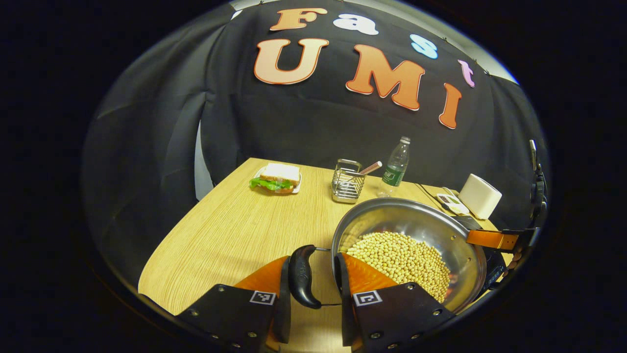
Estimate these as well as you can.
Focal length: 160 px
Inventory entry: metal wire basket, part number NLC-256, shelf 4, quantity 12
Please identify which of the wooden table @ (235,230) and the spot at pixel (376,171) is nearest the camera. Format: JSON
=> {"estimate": "wooden table @ (235,230)"}
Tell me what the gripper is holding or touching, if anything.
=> The gripper is at the black handle of the metal pan.
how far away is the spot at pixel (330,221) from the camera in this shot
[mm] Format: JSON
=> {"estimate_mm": 348}
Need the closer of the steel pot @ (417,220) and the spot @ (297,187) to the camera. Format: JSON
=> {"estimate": "steel pot"}
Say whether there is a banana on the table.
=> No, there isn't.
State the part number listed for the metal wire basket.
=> The part number listed is NLC-256.
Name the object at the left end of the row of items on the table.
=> It is a sandwich with green lettuce.
